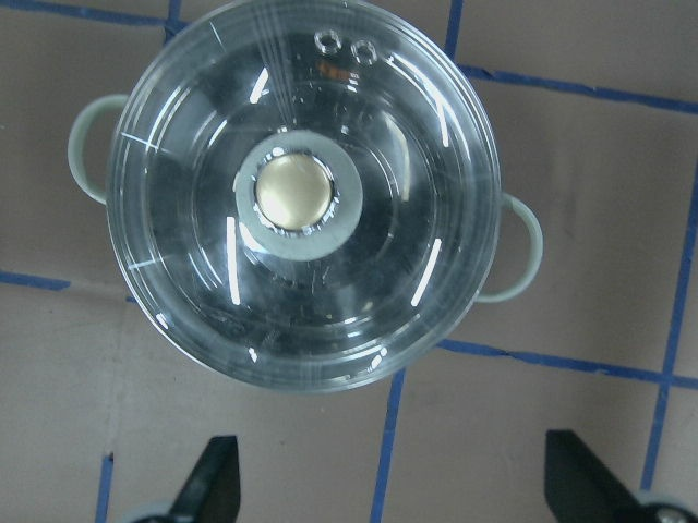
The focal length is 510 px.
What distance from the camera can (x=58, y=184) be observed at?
447 millimetres

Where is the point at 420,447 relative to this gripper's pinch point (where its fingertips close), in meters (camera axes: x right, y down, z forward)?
(0.051, 0.109, 0.297)

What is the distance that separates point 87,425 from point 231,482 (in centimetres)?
39.1

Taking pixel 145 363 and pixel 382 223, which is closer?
pixel 382 223

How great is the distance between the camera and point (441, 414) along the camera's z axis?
0.456 meters

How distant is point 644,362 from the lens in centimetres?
45.4

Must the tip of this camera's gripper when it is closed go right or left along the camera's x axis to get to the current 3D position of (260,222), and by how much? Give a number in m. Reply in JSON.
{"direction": "left", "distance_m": 0.059}

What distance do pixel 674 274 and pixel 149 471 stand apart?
504 millimetres

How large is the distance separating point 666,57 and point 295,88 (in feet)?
1.061

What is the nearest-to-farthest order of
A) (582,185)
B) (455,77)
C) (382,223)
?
(455,77)
(382,223)
(582,185)

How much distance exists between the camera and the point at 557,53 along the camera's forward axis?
0.437m

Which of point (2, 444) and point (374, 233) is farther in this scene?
point (2, 444)

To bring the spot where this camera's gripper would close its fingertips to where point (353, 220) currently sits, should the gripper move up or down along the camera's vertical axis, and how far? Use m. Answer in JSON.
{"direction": "up", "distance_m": 0.081}

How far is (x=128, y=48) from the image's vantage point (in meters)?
0.438

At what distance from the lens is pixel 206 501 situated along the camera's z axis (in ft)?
0.377

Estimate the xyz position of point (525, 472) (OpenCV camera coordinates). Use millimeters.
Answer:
(158, 190, 459)

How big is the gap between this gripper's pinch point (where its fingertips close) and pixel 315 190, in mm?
135

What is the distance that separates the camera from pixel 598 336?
0.452 metres

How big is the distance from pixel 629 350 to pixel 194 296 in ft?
1.236

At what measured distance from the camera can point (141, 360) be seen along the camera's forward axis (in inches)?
17.95

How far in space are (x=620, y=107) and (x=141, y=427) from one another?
20.11 inches

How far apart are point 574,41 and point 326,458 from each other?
426 millimetres

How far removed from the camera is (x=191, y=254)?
1.202ft

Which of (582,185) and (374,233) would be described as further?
(582,185)

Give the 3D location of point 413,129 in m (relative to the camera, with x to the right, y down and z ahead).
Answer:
(0.046, -0.097, 0.367)

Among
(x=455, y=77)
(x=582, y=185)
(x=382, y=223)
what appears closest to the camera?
(x=455, y=77)

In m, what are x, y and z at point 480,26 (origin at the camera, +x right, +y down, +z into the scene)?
(0.112, -0.205, 0.436)
